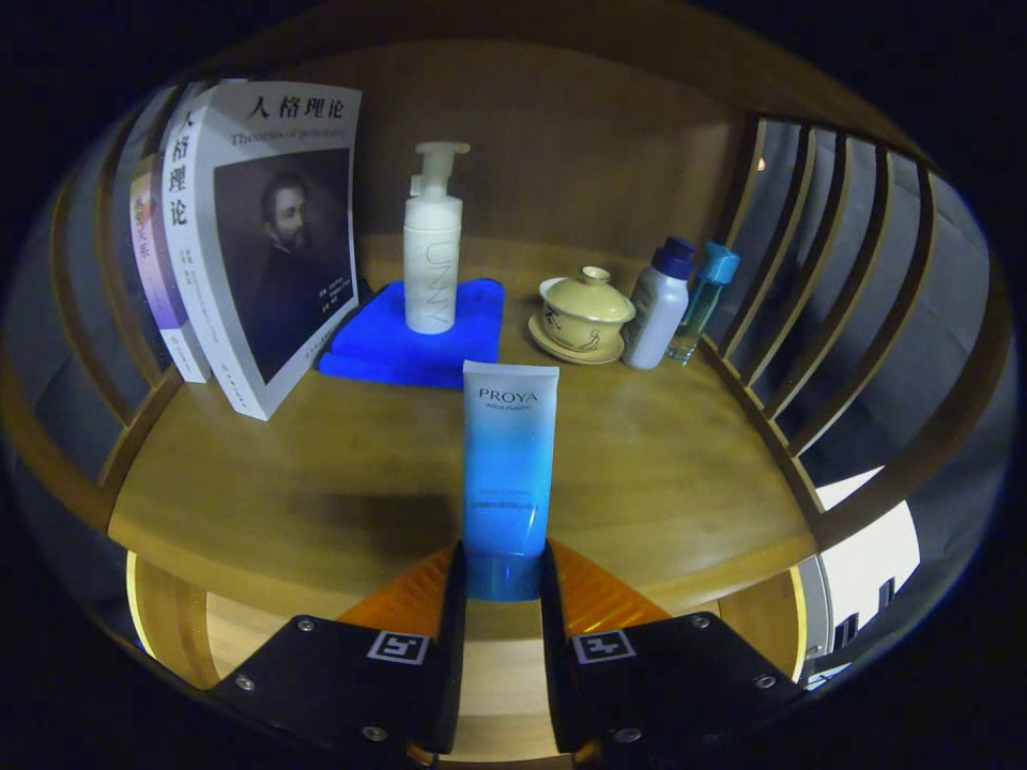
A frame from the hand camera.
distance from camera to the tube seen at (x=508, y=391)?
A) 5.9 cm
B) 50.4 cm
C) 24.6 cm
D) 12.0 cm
D
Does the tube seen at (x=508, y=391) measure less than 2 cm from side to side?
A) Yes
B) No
B
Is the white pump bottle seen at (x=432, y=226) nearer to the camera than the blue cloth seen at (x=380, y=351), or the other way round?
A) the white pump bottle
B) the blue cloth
A
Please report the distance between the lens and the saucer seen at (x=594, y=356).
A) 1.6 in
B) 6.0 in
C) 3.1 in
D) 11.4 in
D
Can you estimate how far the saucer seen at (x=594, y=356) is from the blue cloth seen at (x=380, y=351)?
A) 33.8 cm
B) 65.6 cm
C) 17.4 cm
C
